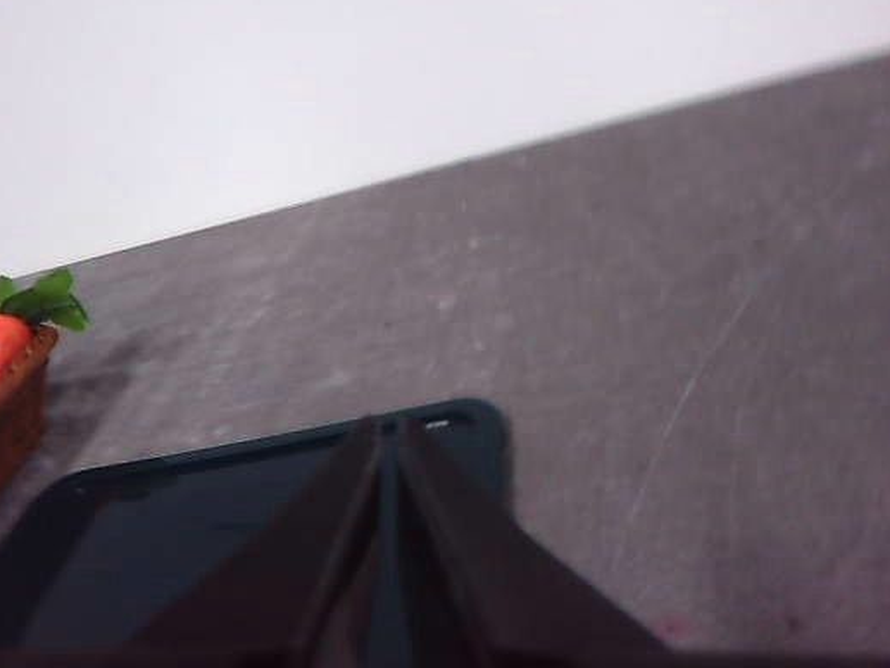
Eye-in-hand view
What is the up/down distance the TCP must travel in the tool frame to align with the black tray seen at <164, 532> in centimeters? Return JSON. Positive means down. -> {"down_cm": 19.3}
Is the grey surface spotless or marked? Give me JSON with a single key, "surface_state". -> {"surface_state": "marked"}
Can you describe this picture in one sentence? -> A robot's dark gripper fingers reach over a dark blue tray on a scuffed grey surface, with a brown container holding something orange with green leaves at the left edge and a plain white background behind.
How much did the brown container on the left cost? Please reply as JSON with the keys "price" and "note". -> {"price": null, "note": "The photo doesn't show what the container cost, so I can't tell."}
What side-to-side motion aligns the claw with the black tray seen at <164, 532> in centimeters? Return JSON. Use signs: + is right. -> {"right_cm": -10.8}
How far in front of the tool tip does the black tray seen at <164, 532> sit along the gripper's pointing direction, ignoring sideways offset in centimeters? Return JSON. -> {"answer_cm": 20.1}
